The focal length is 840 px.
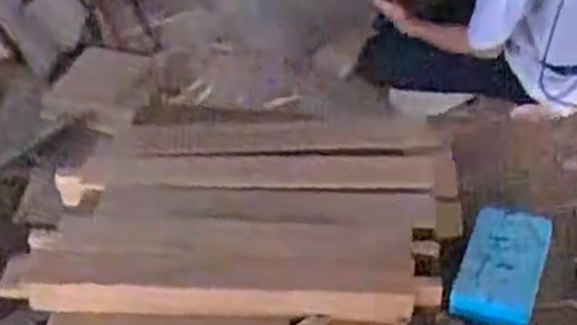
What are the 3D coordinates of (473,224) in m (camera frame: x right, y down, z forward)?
(0.149, 0.050, 0.666)

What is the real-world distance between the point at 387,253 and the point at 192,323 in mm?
162

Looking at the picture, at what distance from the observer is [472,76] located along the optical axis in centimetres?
201.7

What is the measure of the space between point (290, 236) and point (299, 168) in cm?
7.3

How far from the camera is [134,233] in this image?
0.704 m

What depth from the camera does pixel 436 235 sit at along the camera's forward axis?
65.7 cm

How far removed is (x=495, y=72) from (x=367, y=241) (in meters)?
1.398

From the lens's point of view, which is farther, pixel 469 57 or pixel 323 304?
pixel 469 57

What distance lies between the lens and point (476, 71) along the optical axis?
1.977 meters

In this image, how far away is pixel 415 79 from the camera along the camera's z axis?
2.062 meters

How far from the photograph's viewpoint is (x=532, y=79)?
1.916 metres

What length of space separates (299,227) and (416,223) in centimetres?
9.4

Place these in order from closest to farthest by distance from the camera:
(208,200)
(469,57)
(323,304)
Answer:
(323,304) → (208,200) → (469,57)

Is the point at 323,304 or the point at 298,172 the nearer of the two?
the point at 323,304

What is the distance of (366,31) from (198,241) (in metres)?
0.998

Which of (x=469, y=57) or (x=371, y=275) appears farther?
(x=469, y=57)

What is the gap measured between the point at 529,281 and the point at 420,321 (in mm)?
93

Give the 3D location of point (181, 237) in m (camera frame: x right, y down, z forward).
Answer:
(-0.086, 0.062, 0.694)

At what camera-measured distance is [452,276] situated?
2.091 ft

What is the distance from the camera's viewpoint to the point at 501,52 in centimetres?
184.9

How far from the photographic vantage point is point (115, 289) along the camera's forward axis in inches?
26.26

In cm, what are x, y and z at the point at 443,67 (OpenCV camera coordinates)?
(36.7, -22.4, 199.1)

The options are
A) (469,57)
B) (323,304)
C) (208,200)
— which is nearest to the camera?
(323,304)
